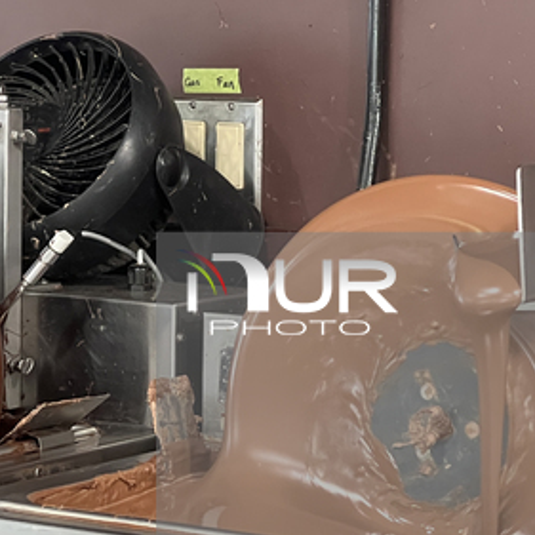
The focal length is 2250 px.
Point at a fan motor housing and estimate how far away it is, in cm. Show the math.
Position in the image: (73, 147)
Endpoints: (67, 280), (79, 33)
Size in pixels = sqrt((79 - 67)^2 + (280 - 33)^2) = 247 px
True size: about 24.7 cm
Depth = focal length * true size / size in pixels = 2250 * 24.7 / 247 = 225.0 cm
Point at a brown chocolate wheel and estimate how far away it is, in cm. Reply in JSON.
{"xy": [349, 383], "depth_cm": 186.5}
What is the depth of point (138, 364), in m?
2.157
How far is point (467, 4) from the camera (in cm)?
226.2
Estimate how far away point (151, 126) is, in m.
2.211
